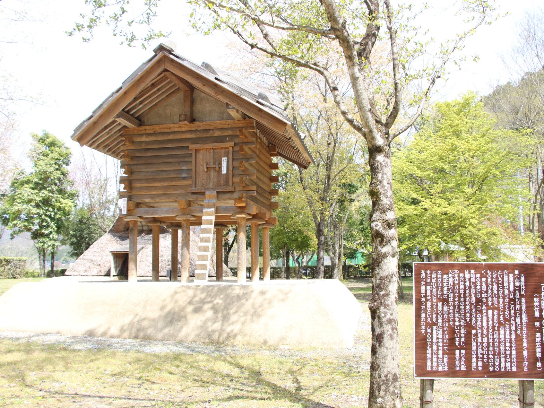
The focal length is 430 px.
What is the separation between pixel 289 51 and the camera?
7810 millimetres

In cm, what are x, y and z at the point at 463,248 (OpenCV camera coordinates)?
(880, 203, 1951)

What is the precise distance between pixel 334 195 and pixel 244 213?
38.8 feet

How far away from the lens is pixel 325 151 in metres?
21.7

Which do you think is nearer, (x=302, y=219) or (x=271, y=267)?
(x=302, y=219)

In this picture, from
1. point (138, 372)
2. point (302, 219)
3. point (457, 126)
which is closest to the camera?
point (138, 372)

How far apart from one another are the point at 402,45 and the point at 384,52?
15720mm

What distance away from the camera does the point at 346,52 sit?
569 cm

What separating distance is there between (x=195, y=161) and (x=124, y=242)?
15.3 metres

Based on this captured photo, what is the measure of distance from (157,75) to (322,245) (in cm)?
1358

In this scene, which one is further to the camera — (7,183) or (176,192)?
(7,183)

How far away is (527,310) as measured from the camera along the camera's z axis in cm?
505

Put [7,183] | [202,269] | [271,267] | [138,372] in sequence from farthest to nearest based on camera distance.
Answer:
[271,267] > [7,183] > [202,269] > [138,372]

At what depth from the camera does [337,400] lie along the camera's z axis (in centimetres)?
639

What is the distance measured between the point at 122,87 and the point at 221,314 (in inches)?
254

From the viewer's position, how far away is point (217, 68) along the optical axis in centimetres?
1395

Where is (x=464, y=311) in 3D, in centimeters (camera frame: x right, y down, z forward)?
(233, 131, 515)

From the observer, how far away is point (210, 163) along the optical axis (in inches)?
470

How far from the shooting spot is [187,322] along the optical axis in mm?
10522

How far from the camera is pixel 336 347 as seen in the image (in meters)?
9.84

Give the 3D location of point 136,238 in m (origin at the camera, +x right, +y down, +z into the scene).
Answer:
(-4.03, 1.03, 12.80)

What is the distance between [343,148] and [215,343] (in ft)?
47.1

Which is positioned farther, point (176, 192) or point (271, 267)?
point (271, 267)
